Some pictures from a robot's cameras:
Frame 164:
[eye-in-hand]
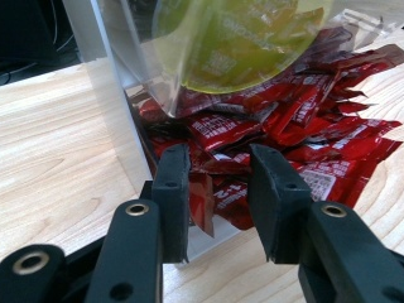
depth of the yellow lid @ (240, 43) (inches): 3.3
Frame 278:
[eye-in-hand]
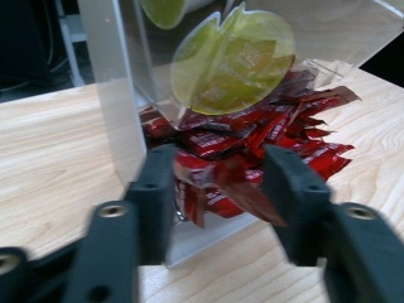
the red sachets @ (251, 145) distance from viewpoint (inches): 5.7
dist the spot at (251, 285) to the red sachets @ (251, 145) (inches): 4.7
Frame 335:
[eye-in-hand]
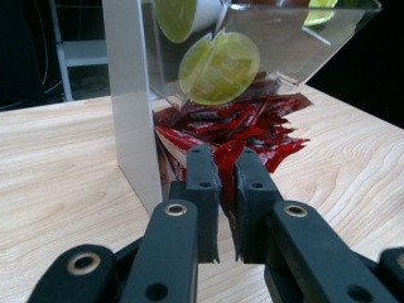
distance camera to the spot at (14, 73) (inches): 54.9
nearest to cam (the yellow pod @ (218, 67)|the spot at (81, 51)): yellow pod @ (218, 67)
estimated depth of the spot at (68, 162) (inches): 13.0
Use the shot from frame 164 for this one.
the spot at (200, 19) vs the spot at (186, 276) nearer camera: spot at (200, 19)
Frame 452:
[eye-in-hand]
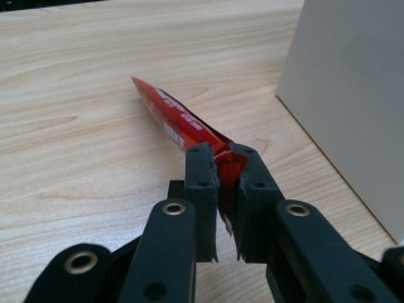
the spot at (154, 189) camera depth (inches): 6.1
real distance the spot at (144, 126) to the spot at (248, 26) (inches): 6.6
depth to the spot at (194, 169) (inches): 3.5
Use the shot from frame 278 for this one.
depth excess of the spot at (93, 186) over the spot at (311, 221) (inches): 7.6
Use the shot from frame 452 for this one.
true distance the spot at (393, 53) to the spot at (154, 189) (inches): 5.2
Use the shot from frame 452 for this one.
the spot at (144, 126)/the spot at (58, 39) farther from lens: spot at (58, 39)
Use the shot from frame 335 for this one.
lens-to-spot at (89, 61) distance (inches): 63.5
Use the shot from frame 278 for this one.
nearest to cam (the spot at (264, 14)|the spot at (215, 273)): spot at (264, 14)
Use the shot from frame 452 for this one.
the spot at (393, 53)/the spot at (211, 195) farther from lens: spot at (393, 53)
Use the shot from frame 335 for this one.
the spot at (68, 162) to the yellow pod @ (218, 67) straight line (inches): 9.6
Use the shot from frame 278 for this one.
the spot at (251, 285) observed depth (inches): 8.1
